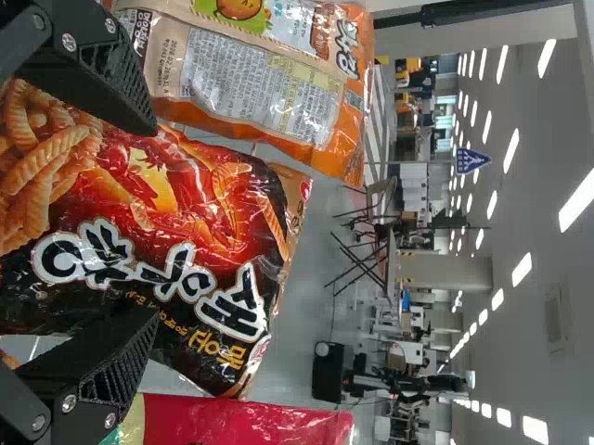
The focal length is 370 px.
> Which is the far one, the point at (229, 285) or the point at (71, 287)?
The point at (229, 285).
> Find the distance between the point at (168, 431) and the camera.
20.0 centimeters.
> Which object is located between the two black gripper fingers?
A black and red snack bag is between the two gripper fingers.
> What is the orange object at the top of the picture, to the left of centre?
An orange snack package
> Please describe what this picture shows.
A black gripper is positioned around a shiny snack package, with other colourful packages on either side and a large, brightly lit indoor workspace in the background.
